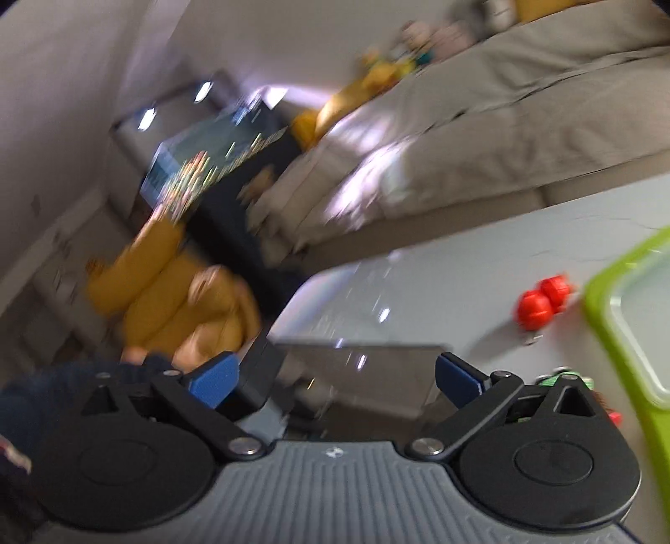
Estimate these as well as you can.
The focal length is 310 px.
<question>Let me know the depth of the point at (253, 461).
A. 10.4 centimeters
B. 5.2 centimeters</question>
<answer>B.</answer>
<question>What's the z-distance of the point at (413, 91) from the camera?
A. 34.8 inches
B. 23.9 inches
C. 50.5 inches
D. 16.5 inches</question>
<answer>C.</answer>
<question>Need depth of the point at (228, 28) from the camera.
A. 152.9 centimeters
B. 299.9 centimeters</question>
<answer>A.</answer>
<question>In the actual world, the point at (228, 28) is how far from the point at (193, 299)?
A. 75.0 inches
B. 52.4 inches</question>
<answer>A.</answer>
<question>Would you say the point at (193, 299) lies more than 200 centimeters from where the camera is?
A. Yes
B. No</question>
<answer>B.</answer>
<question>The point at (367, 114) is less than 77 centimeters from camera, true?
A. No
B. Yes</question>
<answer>A.</answer>
